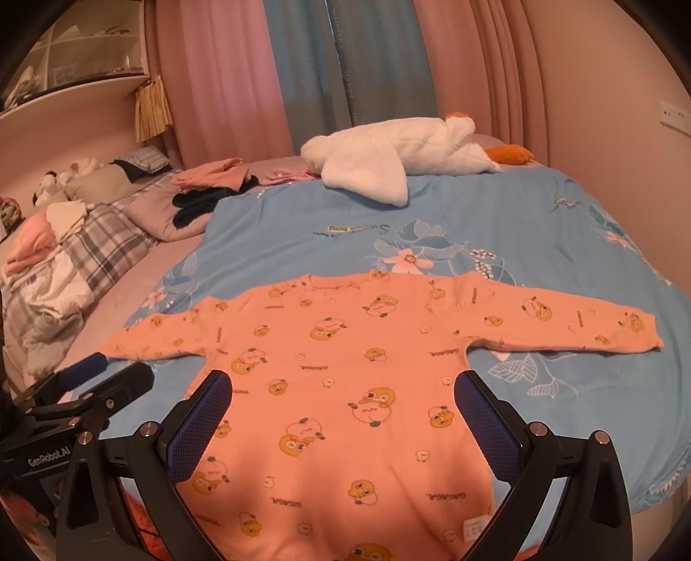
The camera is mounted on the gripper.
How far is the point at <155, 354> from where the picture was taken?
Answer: around 36.5cm
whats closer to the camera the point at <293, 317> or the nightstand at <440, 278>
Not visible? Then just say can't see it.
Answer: can't see it
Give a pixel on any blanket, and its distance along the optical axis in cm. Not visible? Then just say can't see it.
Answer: <497, 216>, 50.9cm
